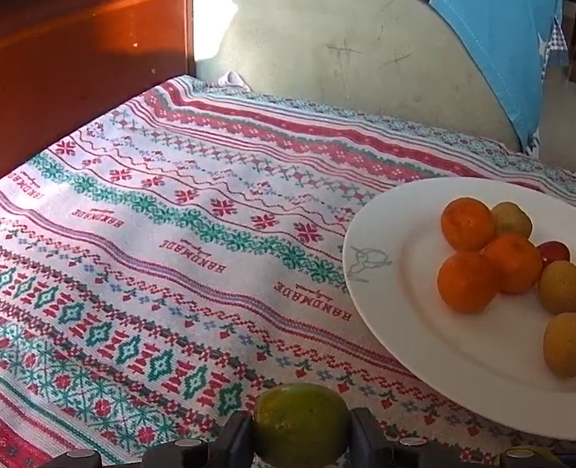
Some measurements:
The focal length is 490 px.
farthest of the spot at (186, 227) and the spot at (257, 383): the spot at (186, 227)
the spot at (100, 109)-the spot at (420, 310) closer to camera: the spot at (420, 310)
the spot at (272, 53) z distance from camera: 0.438 meters
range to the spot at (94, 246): 0.252 meters
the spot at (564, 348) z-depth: 0.184 meters
